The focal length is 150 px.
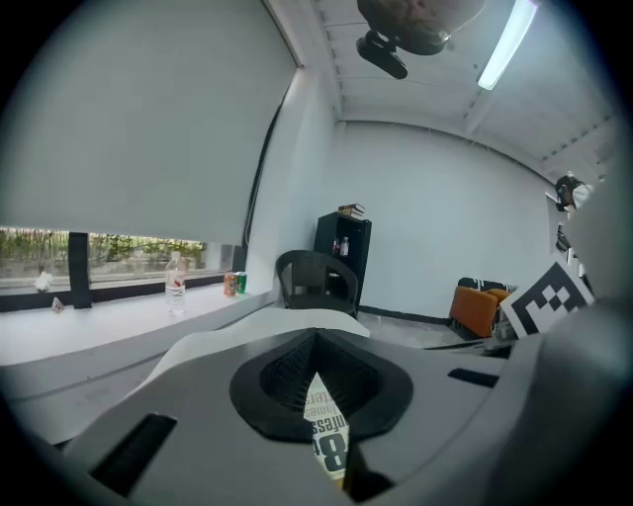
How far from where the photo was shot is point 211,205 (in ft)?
2.330

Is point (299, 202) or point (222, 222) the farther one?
point (299, 202)

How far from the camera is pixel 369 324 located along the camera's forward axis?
155.2 cm

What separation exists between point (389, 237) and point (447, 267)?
907mm

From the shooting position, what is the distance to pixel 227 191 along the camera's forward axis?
80.8 centimetres

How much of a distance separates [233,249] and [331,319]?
2.934 feet

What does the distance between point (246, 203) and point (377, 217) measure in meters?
1.574

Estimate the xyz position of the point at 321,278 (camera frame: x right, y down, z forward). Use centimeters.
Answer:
(3.9, 19.7, 115.1)

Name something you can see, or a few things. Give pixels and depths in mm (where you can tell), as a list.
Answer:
- black chair (315, 281): 1118 mm
- book (327, 437)
- orange sofa (478, 306)
- black shelf (342, 251): 1460 mm
- bottle (176, 288)

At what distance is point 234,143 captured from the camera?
0.752 meters

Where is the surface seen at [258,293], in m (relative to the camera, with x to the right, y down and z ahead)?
(-0.356, 0.245, 0.861)

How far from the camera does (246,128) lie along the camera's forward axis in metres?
0.796

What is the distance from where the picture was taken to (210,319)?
0.502 m

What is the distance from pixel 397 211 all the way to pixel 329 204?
0.919 m

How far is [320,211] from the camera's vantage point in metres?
1.880

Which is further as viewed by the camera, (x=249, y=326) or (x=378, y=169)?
(x=378, y=169)

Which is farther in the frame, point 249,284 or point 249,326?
point 249,284

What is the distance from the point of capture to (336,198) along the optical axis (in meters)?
2.008
